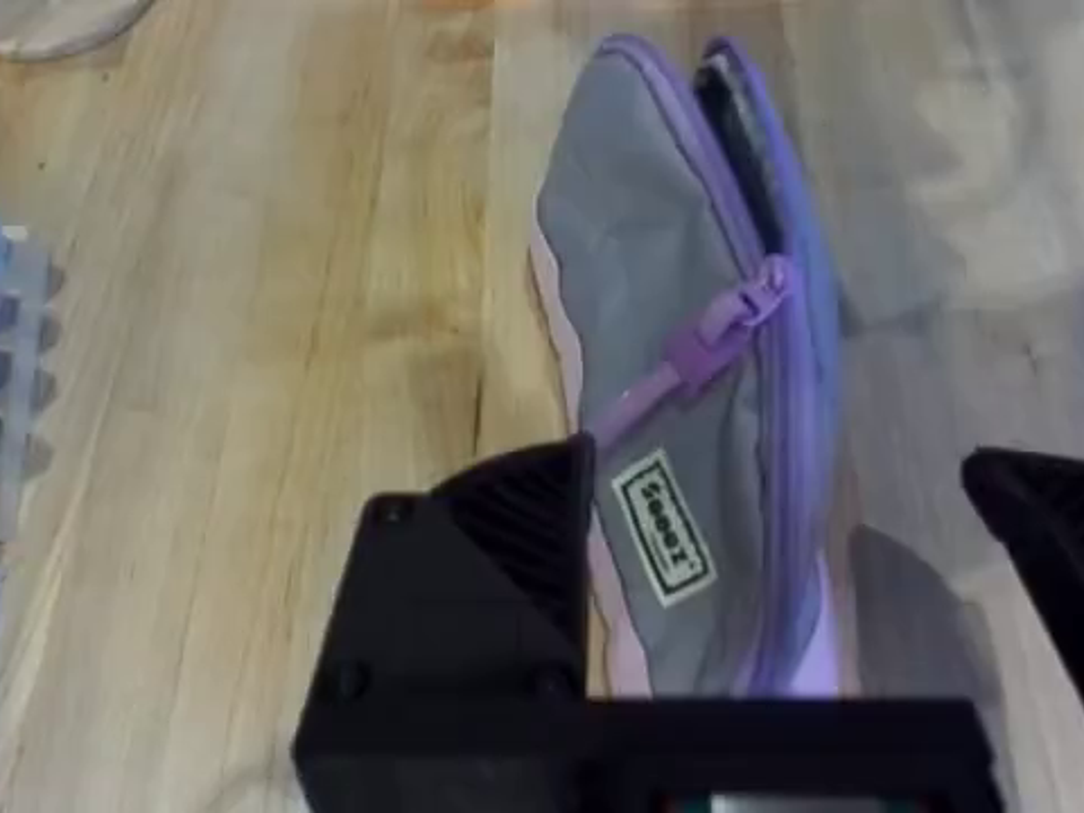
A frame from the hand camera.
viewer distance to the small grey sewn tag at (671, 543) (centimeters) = 22.7
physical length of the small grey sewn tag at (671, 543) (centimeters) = 4.0
